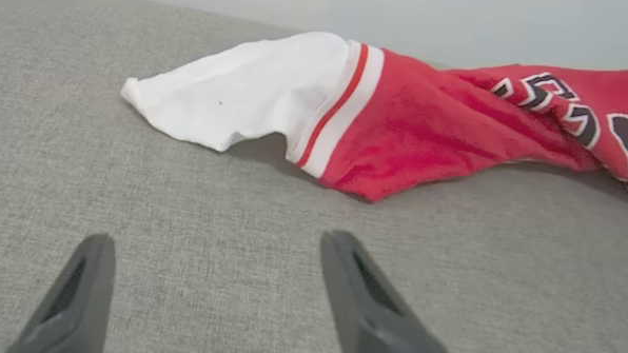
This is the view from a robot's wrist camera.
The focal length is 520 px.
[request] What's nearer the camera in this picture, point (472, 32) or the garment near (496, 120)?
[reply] The garment near (496, 120).
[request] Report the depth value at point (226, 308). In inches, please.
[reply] 7.5 inches.
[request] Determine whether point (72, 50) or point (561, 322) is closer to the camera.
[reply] Point (561, 322).
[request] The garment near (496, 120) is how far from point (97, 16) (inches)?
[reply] 9.8 inches.
